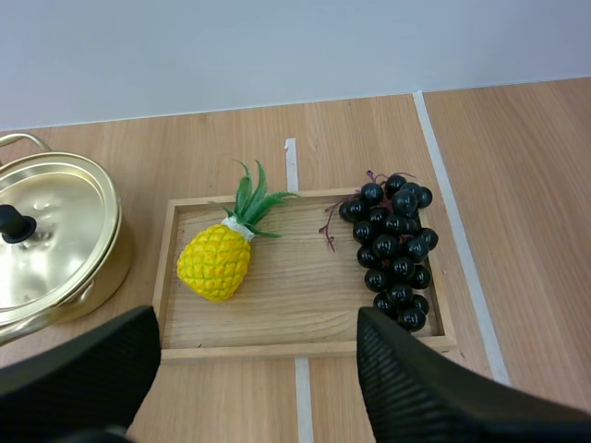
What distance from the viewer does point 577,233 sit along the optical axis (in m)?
0.35

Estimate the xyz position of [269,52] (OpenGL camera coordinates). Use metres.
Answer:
(-0.034, 0.191, -0.392)

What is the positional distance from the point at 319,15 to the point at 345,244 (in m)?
0.23

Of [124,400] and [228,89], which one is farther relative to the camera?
[228,89]

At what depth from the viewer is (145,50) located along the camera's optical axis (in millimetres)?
383

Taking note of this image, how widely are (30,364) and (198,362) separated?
10.52 inches

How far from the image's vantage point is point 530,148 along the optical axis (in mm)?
398

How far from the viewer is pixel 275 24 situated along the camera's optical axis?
1.194 ft

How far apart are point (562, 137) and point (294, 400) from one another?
1.322 feet

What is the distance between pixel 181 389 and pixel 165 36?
0.35m

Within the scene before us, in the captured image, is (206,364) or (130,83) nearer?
(206,364)

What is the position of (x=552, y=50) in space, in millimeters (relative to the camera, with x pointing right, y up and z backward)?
(290, 201, -407)

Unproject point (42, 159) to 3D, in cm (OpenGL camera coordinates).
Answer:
(-25.4, 6.5, -34.8)

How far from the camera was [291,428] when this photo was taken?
0.951 ft

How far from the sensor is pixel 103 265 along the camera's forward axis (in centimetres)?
30.5

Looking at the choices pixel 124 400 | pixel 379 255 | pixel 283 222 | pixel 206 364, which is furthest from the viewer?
pixel 283 222

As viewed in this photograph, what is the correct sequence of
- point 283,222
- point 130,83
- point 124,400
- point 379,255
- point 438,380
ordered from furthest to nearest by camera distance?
point 130,83 > point 283,222 > point 379,255 > point 124,400 > point 438,380

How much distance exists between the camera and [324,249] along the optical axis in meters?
0.35

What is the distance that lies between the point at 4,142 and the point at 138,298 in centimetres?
19.9

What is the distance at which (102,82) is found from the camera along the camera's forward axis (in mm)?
418

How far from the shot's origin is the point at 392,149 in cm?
41.3

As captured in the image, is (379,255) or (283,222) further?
(283,222)

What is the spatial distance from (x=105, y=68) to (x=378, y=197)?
33.7 centimetres
